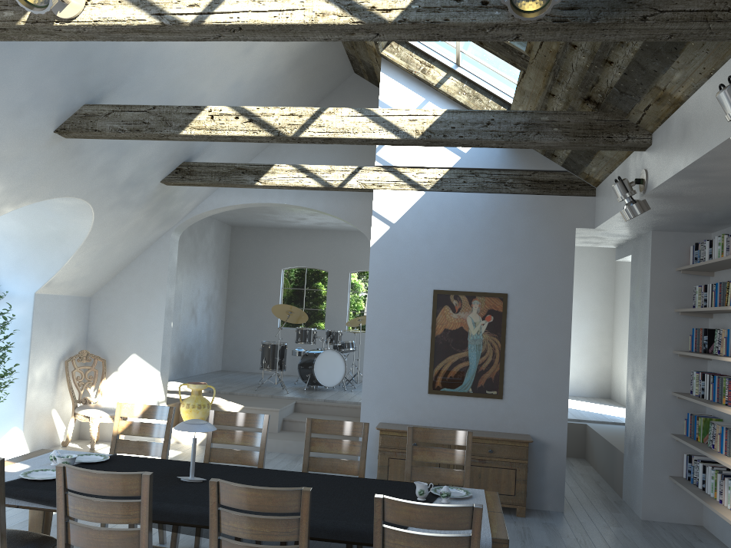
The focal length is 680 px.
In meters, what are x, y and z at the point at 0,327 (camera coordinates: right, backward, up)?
(-3.90, -7.25, -0.57)

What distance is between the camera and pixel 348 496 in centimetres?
387

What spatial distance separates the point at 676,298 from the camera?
259 inches

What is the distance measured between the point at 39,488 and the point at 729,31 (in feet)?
13.3

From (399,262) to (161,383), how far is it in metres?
3.69

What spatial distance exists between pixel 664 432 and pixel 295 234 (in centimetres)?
872

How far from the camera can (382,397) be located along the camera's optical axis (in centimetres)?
689

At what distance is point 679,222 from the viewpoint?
6.08 metres

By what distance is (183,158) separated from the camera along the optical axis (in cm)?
731

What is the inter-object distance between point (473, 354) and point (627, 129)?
9.15 ft

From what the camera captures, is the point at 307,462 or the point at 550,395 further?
the point at 550,395

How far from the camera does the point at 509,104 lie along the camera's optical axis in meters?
6.82

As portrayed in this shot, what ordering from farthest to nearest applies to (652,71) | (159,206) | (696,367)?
(159,206) > (696,367) > (652,71)

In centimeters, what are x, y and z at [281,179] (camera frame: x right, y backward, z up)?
(-89, -721, 100)

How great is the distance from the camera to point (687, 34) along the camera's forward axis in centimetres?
301

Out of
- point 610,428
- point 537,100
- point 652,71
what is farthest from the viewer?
point 610,428

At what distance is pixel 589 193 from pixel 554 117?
2.07 m

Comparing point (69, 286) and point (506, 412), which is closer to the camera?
point (506, 412)

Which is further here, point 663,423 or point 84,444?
point 84,444

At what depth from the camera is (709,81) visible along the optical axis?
3729 mm

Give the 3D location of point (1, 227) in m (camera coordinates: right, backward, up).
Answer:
(-3.96, -7.39, 0.51)

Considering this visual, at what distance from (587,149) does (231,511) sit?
3583mm

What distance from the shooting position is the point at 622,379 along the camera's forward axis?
11882 millimetres
